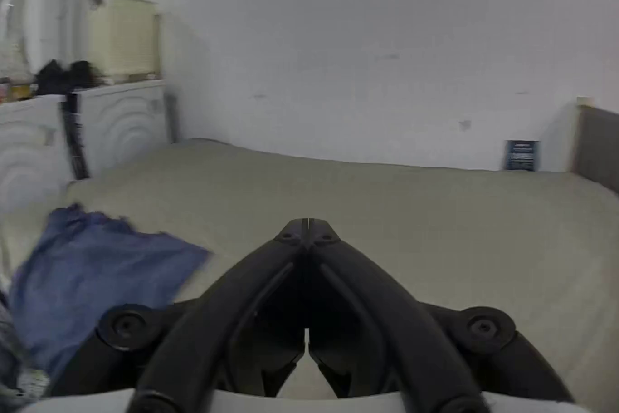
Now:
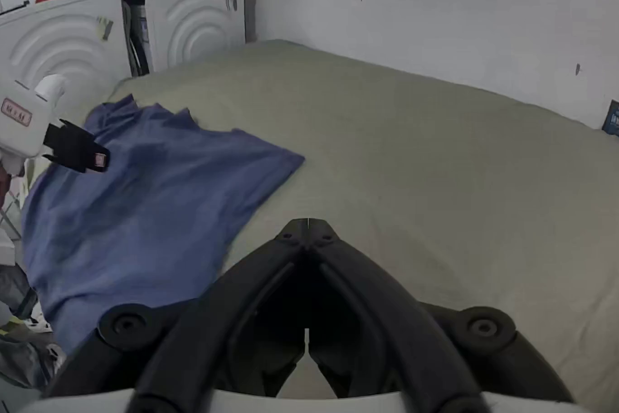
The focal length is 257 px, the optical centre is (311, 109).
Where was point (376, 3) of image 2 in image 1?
[276, 99]
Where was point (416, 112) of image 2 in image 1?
[304, 199]
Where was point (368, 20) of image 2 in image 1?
[272, 114]
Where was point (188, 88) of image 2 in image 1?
[122, 194]
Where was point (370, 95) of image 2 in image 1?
[268, 188]
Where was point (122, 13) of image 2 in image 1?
[61, 121]
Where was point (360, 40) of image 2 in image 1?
[267, 132]
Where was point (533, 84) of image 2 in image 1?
[424, 145]
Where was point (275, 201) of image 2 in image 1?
[189, 282]
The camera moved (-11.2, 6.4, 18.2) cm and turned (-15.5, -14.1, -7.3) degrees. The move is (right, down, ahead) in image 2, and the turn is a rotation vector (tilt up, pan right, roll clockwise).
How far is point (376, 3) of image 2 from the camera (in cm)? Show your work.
Same point in image 1: (276, 99)
Lens distortion: too large to triangulate
Depth by eye ≈ 102.2 cm
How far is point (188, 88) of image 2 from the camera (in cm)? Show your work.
Same point in image 1: (122, 194)
Lens distortion: too large to triangulate
Depth by eye ≈ 68.1 cm
